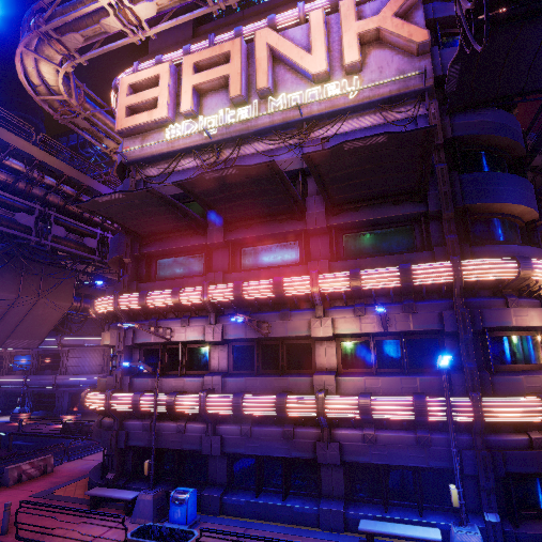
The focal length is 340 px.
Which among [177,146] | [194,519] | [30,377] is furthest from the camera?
[30,377]

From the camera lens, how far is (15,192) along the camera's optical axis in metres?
22.6

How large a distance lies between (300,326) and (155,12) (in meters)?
17.7

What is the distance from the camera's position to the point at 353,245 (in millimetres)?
15036

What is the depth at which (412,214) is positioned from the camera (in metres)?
13.8

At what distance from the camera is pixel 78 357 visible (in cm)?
4192

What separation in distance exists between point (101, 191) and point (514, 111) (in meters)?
26.3

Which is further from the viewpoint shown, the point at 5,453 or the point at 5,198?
the point at 5,453

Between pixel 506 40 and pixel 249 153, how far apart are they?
34.7 ft

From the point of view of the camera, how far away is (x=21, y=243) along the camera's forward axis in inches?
902

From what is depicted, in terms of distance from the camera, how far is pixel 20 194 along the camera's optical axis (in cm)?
2281

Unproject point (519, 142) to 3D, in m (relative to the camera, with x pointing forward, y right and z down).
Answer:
(14.26, 10.49, -5.40)

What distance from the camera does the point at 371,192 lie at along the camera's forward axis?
544 inches

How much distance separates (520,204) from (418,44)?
24.5 feet

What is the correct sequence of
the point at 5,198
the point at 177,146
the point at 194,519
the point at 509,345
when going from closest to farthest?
the point at 509,345
the point at 194,519
the point at 177,146
the point at 5,198

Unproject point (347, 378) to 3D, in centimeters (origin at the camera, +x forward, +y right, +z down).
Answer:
(1320, 302, 423)

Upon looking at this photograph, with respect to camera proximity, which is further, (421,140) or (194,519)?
(194,519)

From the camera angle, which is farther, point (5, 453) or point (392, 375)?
point (5, 453)

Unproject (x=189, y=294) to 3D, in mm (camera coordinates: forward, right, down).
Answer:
(15638, -3667, 1093)

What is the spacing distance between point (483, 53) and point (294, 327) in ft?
38.3

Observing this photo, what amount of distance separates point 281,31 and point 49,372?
44.4 meters

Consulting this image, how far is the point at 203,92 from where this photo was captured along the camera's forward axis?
17633mm

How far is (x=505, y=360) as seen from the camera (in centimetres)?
1227
